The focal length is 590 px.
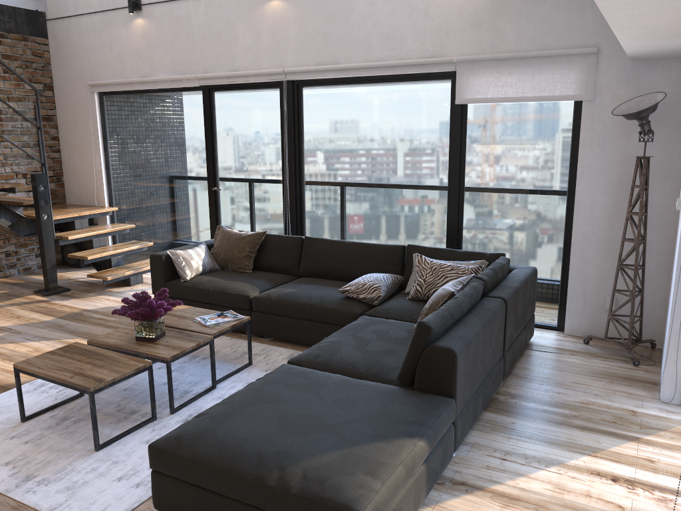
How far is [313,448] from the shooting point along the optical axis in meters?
2.31

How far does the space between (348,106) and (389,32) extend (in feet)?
2.39

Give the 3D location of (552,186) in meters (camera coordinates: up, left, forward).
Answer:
(0.61, -1.65, 4.59)

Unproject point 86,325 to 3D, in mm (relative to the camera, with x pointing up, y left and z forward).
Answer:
(-513, 2155, 5009)

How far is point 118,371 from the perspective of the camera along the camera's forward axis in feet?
10.3

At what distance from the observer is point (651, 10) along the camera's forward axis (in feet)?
7.73

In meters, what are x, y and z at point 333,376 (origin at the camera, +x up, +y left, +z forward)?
(-0.58, 0.04, 3.04)

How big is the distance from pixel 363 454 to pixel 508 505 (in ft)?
2.52

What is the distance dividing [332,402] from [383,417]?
0.86 ft

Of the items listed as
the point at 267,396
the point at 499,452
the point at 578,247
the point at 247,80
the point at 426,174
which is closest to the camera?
the point at 267,396

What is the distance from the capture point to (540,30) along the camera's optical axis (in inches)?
171

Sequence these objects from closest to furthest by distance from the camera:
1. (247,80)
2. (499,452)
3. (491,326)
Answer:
(499,452) < (491,326) < (247,80)

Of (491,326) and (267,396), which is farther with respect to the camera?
(491,326)

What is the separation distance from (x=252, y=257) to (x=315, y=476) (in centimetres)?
328

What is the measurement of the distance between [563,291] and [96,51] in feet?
18.0

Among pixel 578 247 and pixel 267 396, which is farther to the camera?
pixel 578 247

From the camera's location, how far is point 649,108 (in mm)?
3736

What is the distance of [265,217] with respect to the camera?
597 centimetres

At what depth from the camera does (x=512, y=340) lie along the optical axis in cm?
385

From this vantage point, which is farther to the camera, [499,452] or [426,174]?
[426,174]

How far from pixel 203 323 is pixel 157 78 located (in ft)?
11.0

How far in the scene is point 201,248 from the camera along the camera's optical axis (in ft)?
17.1

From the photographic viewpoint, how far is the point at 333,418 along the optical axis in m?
2.55
